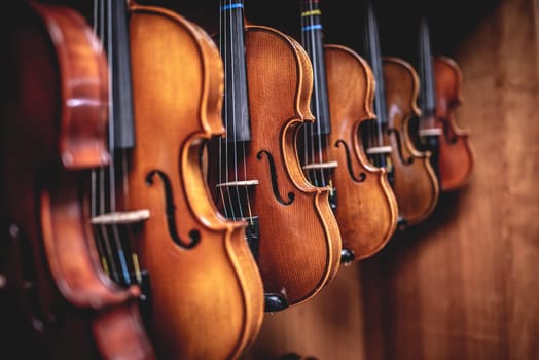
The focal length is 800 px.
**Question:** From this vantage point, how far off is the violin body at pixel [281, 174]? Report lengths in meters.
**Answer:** 1.054 m from the camera.

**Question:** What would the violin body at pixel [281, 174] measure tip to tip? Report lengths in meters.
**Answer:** Around 0.370 m long.

